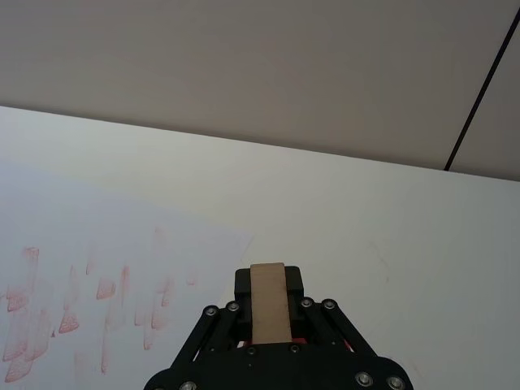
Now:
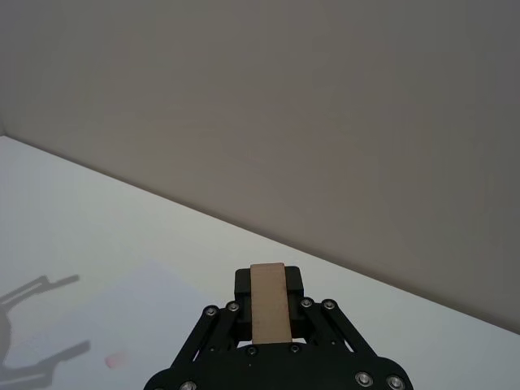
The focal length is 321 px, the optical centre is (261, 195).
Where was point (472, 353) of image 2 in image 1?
[315, 170]
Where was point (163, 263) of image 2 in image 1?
[28, 157]
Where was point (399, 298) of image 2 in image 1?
[260, 146]
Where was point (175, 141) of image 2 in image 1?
[18, 40]
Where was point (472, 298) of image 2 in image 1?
[319, 134]
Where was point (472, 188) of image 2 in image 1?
[294, 25]
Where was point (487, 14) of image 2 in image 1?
out of view
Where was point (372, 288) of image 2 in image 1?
[237, 143]
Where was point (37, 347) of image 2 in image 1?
out of view
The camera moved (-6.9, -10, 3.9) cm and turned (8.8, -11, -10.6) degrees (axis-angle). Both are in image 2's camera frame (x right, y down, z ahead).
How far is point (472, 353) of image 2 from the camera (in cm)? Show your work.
In image 1: (315, 170)
Lens distortion: small
Without the rotation = (315, 170) rotated by (-8.8, 11, 10.6) degrees = (381, 236)
Parallax in y = 236 - 353 = -117 px
Pixels from centre = 236 - 195 = 41 px
Depth = (focal length × move down - pixels from centre × move ahead) / parallax = (321 × (-10) - 41 × 3.9) / (-117) = (-3210 - 159.9) / (-117) = -3369.9 / (-117) = 28.8 cm
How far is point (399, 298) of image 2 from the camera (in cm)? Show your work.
In image 1: (260, 146)
Lens distortion: small
Without the rotation = (260, 146) rotated by (-8.8, 11, 10.6) degrees = (326, 201)
Parallax in y = 201 - 298 = -97 px
Pixels from centre = 201 - 195 = 6 px
Depth = (focal length × move down - pixels from centre × move ahead) / parallax = (321 × (-10) - 6 × 3.9) / (-97) = (-3210 - 23.4) / (-97) = -3233.4 / (-97) = 33.3 cm
